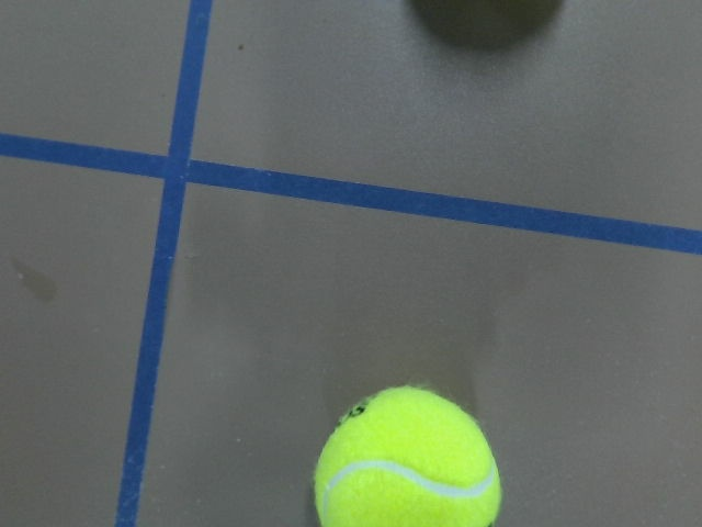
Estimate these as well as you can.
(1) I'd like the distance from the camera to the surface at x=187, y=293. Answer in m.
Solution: 0.21 m
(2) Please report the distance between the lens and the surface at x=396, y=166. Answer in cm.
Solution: 21 cm
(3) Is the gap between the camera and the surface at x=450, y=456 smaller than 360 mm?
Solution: Yes
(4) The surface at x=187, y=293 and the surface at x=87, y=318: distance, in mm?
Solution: 44 mm
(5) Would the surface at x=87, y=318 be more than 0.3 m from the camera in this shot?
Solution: No
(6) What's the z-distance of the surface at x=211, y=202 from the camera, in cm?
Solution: 21 cm
